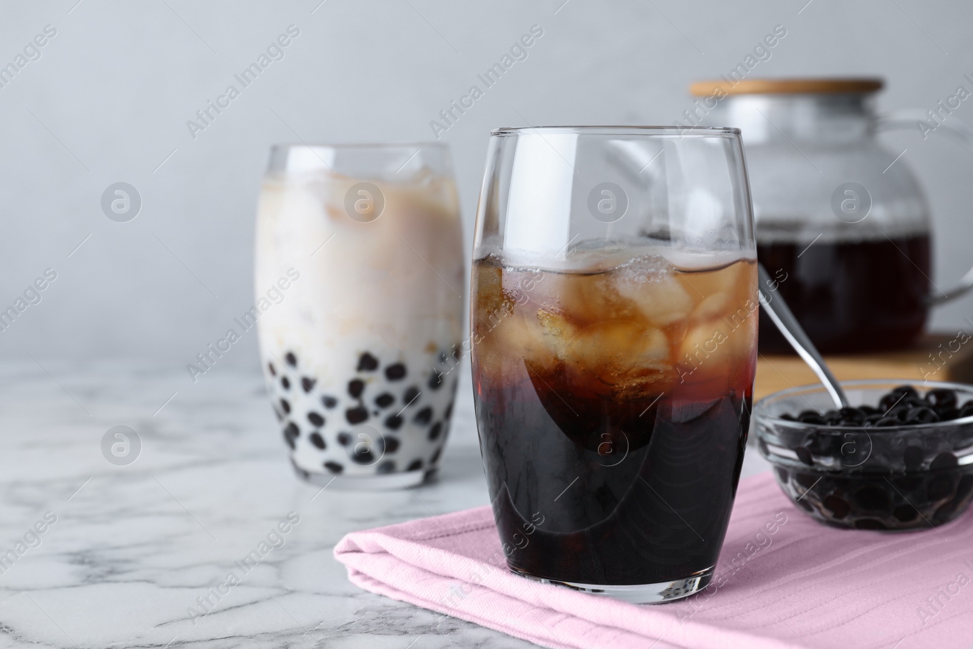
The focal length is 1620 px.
distance from the drinking glass at (614, 352) to the glass of milk bubble tea at (361, 308): 15.2cm.
depth at point (590, 514): 45.0cm.
the drinking glass at (614, 352) or the wooden teapot lid farther away: The wooden teapot lid.
estimated depth of the metal spoon: 53.4cm.
distance between the metal spoon at (798, 337) and the wooden teapot lid at (788, 86): 17.2cm.
nearest pick (point (680, 467), the glass of milk bubble tea at (361, 308)): Point (680, 467).
point (696, 530) depth estimate: 45.5cm.
depth reading for point (523, 6): 89.9cm.
